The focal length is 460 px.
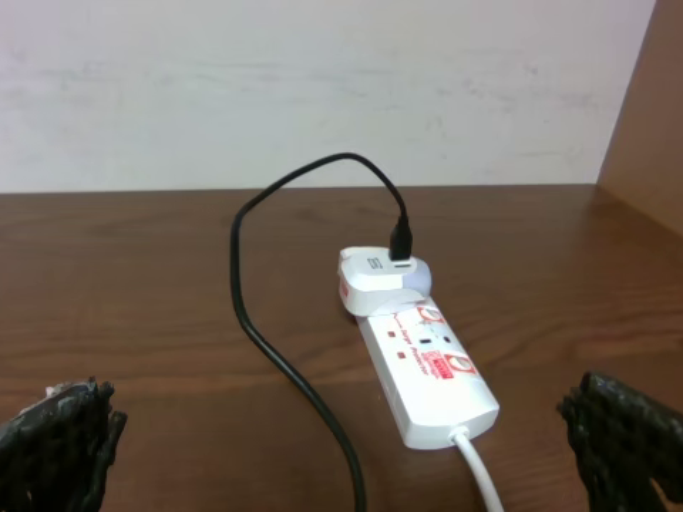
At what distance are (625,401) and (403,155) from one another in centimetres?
57.7

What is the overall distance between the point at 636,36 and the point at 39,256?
0.783 meters

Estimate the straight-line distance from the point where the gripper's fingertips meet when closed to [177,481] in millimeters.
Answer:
202

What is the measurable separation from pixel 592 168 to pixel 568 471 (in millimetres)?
563

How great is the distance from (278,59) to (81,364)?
394 millimetres

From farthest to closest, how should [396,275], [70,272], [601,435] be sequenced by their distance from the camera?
[70,272], [396,275], [601,435]

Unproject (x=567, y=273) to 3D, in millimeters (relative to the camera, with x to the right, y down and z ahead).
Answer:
(234, 18, 485)

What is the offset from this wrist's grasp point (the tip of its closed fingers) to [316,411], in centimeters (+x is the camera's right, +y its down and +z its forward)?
(-1.4, 6.7, 20.7)

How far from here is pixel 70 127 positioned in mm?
518

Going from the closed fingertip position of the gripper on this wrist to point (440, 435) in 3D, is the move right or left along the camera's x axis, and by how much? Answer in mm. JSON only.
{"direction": "right", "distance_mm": 62}

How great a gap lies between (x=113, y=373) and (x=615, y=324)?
41.3 centimetres

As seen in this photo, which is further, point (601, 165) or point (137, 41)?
point (601, 165)

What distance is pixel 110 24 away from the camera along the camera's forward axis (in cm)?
48.0

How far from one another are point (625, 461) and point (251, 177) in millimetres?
563

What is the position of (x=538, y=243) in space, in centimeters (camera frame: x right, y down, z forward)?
(22.8, -1.4, 53.9)

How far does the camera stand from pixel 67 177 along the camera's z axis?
544 mm

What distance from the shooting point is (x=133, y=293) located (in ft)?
1.292

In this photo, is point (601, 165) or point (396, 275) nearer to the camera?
point (396, 275)

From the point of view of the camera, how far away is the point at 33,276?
40.5cm

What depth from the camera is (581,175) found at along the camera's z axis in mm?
714

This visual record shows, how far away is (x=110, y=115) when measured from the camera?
1.713ft

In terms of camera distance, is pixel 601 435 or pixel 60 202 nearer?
pixel 601 435

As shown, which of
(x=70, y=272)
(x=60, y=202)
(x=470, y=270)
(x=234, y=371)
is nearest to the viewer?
(x=234, y=371)

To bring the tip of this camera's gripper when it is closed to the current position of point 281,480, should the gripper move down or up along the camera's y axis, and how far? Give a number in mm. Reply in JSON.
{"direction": "down", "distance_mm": 91}

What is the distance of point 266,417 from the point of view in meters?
0.294

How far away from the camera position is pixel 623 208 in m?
0.649

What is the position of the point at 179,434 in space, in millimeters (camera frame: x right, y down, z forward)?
(-99, 109, 278)
